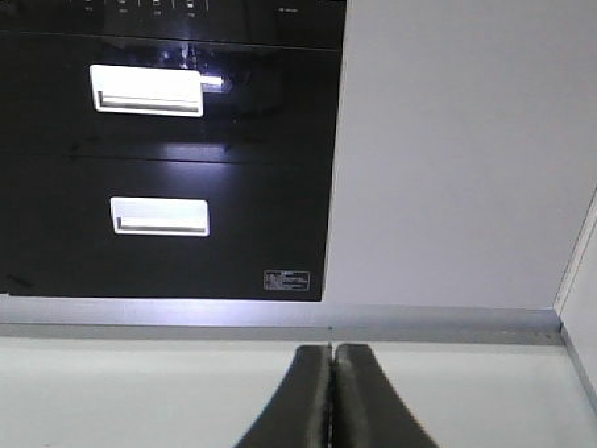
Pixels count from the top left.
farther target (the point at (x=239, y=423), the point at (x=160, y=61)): the point at (x=239, y=423)
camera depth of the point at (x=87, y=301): 51.2 inches
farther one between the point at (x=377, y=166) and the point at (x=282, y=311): the point at (x=282, y=311)
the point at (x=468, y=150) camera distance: 42.8 inches
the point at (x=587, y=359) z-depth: 46.8 inches
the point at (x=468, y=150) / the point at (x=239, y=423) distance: 25.0 inches
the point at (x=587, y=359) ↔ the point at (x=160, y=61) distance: 36.1 inches
